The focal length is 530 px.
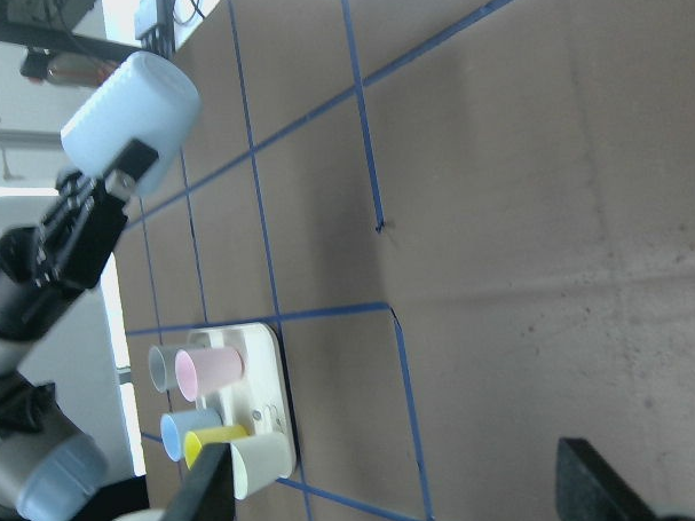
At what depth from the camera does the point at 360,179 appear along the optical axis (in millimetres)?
594

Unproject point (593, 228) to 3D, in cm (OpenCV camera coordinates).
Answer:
(18.5, -2.4, 39.8)

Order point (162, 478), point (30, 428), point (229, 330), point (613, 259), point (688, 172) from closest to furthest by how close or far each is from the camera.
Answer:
point (688, 172), point (613, 259), point (30, 428), point (229, 330), point (162, 478)

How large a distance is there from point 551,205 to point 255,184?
1.505 feet

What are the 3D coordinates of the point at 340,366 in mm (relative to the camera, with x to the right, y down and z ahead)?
(-8, 131, 655)

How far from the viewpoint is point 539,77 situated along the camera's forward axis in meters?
0.42

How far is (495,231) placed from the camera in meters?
0.47

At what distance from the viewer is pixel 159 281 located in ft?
3.59

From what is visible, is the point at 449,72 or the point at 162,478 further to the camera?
the point at 162,478

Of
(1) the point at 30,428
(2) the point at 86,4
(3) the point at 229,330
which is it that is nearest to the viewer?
(1) the point at 30,428

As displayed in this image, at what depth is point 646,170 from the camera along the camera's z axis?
36.6 cm

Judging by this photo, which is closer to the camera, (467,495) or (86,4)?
(467,495)

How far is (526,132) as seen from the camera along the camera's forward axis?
1.422 feet

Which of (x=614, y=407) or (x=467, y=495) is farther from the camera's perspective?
(x=467, y=495)

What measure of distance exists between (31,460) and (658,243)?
1.693 ft

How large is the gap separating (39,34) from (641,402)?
1.17 m

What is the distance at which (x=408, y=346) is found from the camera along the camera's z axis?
56.1 centimetres

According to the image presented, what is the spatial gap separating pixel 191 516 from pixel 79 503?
420 millimetres

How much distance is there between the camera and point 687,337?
356 millimetres

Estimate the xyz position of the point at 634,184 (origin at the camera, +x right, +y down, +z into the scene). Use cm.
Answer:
(20.3, -5.3, 37.3)

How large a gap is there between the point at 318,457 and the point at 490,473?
0.28m

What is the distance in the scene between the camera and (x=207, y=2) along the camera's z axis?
2.984ft

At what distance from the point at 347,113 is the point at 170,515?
53.8 centimetres
